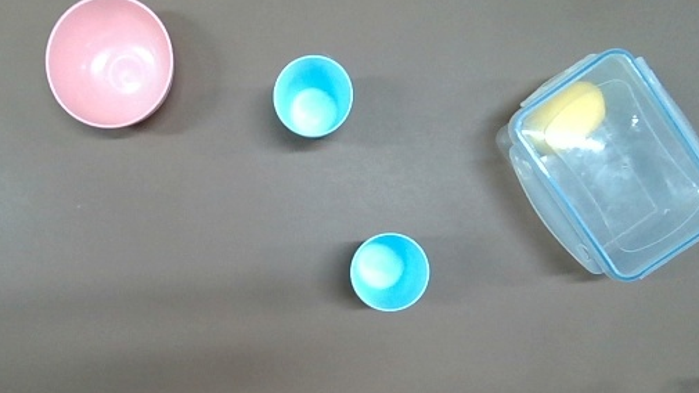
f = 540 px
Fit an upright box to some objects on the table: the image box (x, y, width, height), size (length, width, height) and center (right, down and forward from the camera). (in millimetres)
1. blue cup: [273, 55, 80, 83], [78, 71, 54], [-40, -102, 583] mm
2. blue cup: [350, 232, 80, 79], [82, 76, 44], [42, 82, 585] mm

